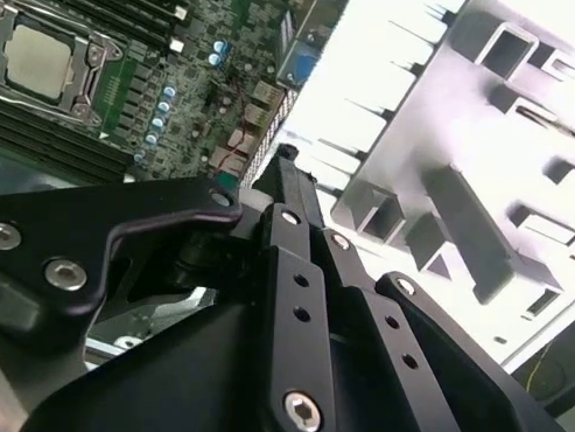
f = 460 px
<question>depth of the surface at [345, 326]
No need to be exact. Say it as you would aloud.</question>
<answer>One hundred three millimetres</answer>
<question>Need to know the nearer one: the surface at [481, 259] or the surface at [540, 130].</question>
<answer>The surface at [481, 259]</answer>
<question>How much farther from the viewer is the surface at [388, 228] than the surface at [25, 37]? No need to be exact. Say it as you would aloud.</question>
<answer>Seventy-six millimetres</answer>
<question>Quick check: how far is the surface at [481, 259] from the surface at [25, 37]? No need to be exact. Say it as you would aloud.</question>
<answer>Three hundred forty millimetres</answer>
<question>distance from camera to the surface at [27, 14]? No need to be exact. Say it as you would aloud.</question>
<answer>Two hundred ninety-seven millimetres</answer>
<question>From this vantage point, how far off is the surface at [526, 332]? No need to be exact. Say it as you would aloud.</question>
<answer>Five hundred three millimetres</answer>
